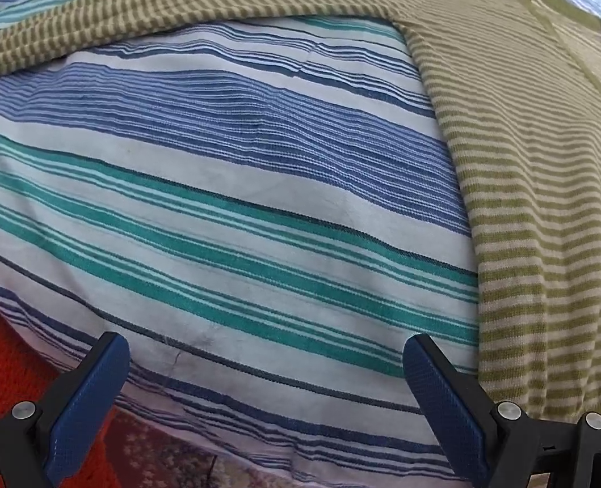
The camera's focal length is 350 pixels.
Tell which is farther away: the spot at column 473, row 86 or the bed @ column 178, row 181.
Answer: the spot at column 473, row 86
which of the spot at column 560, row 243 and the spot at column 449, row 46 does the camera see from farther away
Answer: the spot at column 449, row 46
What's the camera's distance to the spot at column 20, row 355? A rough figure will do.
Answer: 13 cm
